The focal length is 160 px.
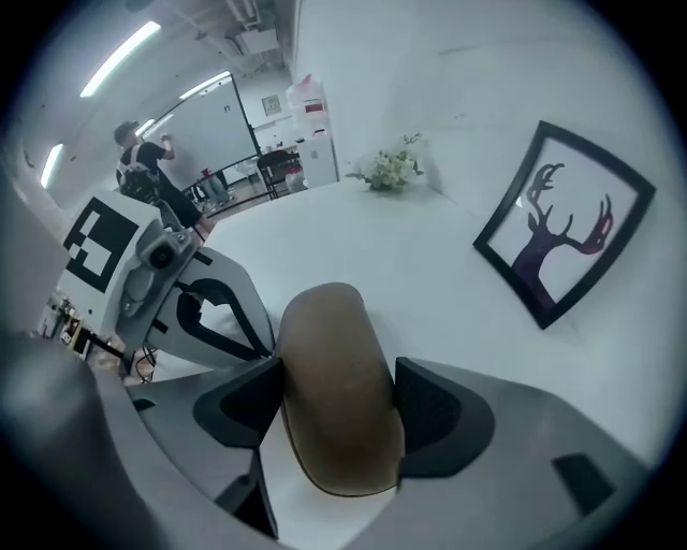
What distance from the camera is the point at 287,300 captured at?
198 mm

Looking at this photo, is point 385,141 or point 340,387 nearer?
point 340,387

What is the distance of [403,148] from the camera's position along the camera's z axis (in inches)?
11.77

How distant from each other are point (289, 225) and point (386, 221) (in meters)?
0.197

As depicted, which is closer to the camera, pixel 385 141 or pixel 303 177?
pixel 385 141

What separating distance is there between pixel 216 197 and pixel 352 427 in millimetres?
4456

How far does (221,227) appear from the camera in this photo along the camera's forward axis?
39.6 centimetres

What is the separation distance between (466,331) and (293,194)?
50.8 centimetres

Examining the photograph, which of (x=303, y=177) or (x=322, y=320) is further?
(x=303, y=177)

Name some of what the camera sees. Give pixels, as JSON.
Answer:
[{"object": "tan glasses case", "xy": [329, 353]}]

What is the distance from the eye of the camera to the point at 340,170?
1.282m

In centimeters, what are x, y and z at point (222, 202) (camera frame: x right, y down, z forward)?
(-274.4, -176.1, 304.0)

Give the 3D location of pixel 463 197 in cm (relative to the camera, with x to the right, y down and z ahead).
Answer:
(24.9, -16.7, 26.5)

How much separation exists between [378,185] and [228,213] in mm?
3318

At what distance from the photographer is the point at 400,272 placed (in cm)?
20.1

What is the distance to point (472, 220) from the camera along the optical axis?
24.9 centimetres

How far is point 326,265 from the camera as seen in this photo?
227 millimetres

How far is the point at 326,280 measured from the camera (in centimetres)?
20.9
